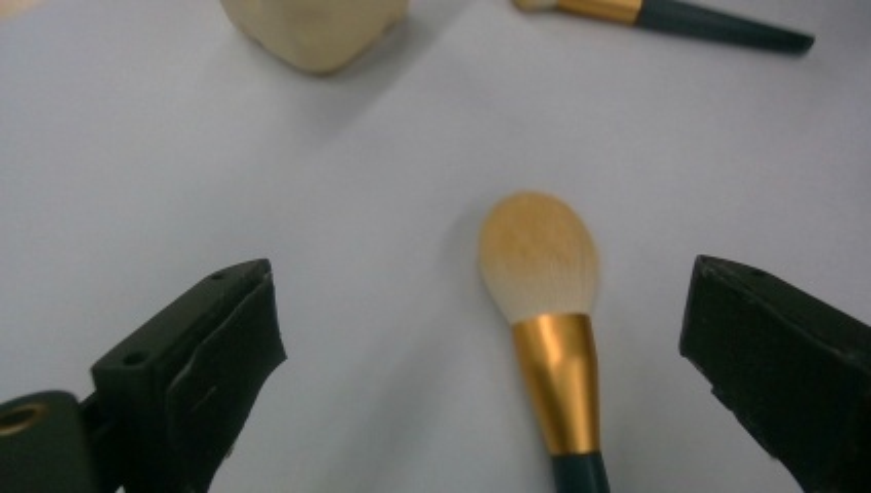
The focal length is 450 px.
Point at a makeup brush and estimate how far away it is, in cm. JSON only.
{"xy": [537, 249], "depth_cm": 15.8}
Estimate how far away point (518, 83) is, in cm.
23.7
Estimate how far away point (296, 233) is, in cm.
19.5
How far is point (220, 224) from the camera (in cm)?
19.6
